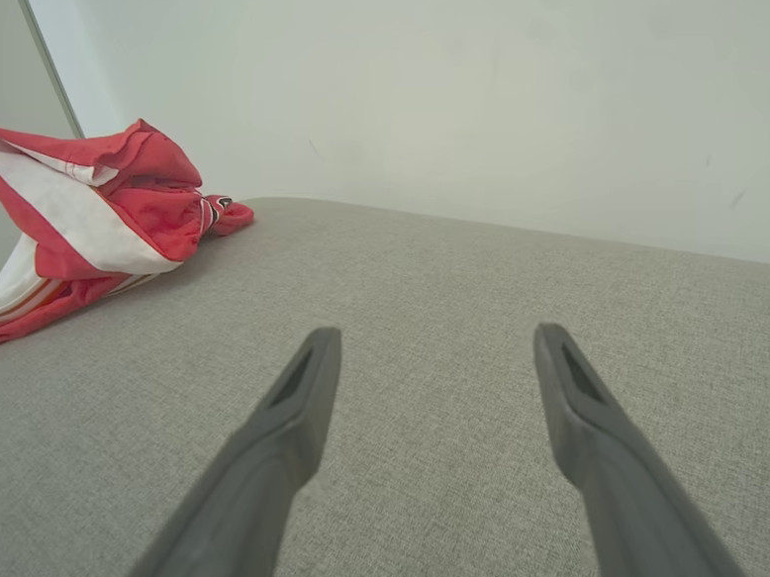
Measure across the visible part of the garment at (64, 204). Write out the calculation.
True span: about 12.6 cm
Opposite edges: (33, 134), (105, 296)
Span in the image = sqrt((105 - 33)^2 + (296 - 134)^2) = 177 px
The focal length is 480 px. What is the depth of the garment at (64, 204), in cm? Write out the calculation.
Distance from the camera = focal length * true span / span in the image = 480 * 12.6 / 177 = 34.2 cm
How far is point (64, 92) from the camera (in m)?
0.920
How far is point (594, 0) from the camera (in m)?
0.477
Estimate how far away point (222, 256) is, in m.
0.439
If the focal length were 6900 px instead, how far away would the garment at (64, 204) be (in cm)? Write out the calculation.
Distance from the camera = focal length * true span / span in the image = 6900 * 12.6 / 177 = 491.2 cm
